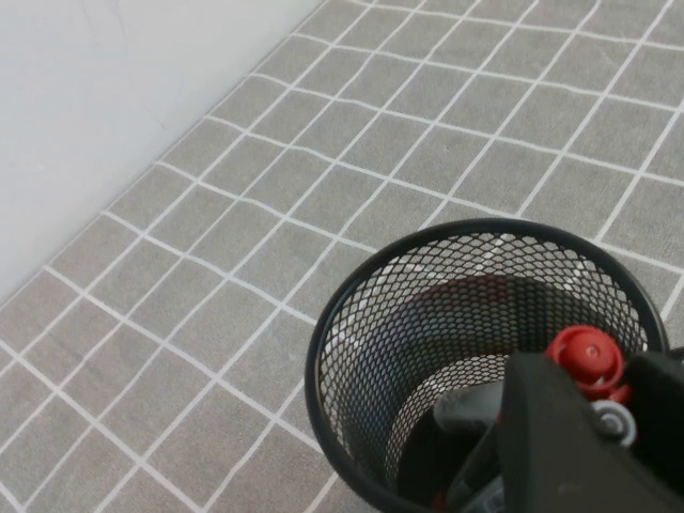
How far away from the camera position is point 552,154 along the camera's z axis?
0.334m

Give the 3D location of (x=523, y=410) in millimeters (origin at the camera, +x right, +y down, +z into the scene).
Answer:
(27, 21, 94)

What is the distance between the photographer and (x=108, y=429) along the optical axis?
0.309 meters

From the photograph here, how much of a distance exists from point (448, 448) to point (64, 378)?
0.670ft

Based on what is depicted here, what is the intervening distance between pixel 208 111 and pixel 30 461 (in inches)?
9.98

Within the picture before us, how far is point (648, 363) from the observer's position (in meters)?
0.107

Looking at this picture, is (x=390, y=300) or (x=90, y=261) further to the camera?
(x=90, y=261)

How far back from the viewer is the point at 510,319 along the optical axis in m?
0.218

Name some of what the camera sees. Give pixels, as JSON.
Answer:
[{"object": "red-capped pen", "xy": [581, 356]}, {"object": "grey pen", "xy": [470, 406]}]

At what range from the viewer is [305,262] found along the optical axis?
338 millimetres

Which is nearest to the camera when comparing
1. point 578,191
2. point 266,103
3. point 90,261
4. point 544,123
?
point 578,191

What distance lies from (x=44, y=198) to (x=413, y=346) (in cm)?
26.6

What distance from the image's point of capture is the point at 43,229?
394 millimetres

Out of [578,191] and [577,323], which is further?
[578,191]

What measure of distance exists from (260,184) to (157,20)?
0.120 meters

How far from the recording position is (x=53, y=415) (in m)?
0.324

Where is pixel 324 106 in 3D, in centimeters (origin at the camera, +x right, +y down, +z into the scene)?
(-0.7, -10.2, 41.6)

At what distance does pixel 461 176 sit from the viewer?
13.51 inches
